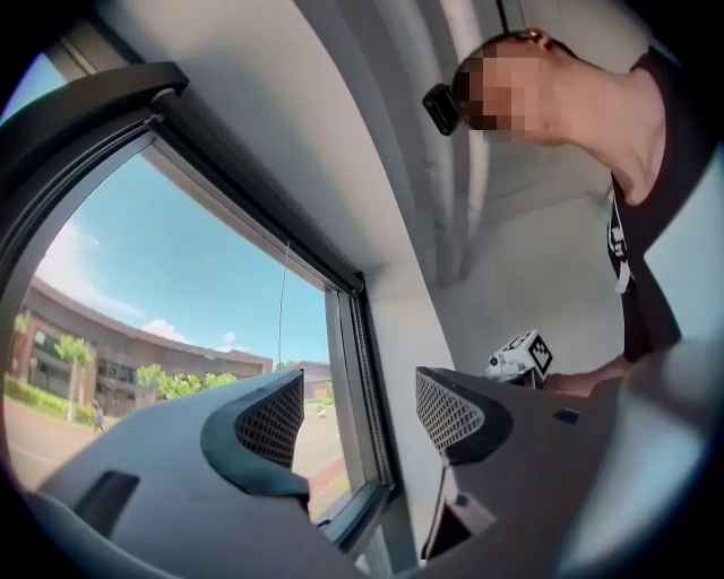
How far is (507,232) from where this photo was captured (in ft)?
4.857

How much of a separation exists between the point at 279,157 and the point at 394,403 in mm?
801

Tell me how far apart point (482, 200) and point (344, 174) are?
2.511ft

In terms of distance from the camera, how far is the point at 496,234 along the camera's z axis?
1.541 metres

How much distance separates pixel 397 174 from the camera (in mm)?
596

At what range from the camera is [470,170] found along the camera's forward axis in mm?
576

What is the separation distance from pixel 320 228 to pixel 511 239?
6.528 feet

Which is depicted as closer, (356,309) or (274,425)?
(274,425)

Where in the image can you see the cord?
(281,305)

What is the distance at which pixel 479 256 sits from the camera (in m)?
1.557

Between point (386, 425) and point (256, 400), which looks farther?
point (386, 425)

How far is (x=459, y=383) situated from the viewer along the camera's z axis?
0.074 metres

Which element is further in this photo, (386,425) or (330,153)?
(386,425)

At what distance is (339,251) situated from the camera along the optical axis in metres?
0.614

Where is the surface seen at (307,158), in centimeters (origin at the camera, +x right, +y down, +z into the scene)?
(-11.8, -28.9, 32.1)

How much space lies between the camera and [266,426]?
0.068 m

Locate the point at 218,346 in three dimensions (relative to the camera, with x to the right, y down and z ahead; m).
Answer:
(-0.235, 0.098, 0.230)

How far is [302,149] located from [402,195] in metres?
0.497
